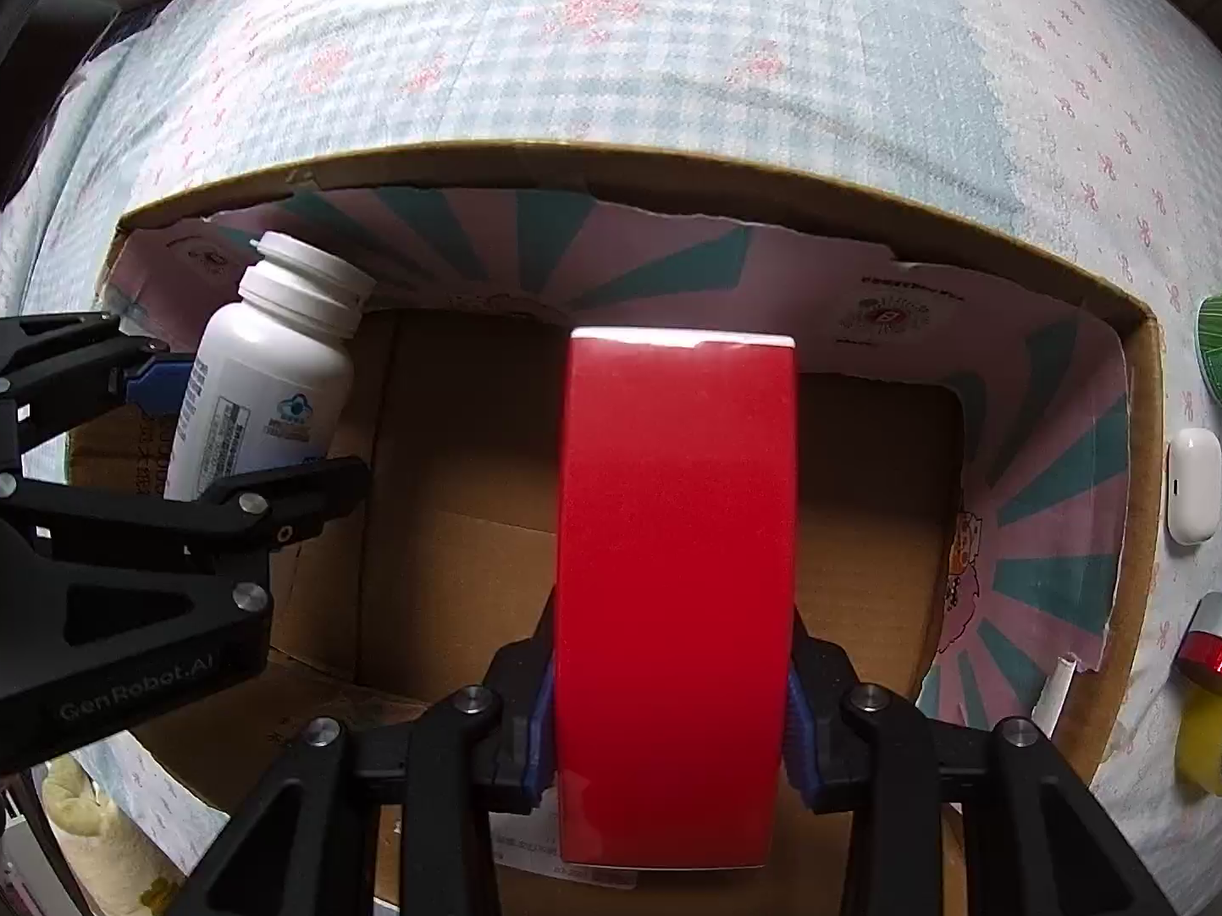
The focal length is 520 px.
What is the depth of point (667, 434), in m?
0.089
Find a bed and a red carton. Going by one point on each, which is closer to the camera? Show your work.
Bed: pixel (665, 42), depth ≈ 17.6 cm
Red carton: pixel (675, 567), depth ≈ 8.7 cm
Depths: 8.7 < 17.6
Closer to the camera: red carton
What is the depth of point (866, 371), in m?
0.155
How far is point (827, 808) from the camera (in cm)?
6.3
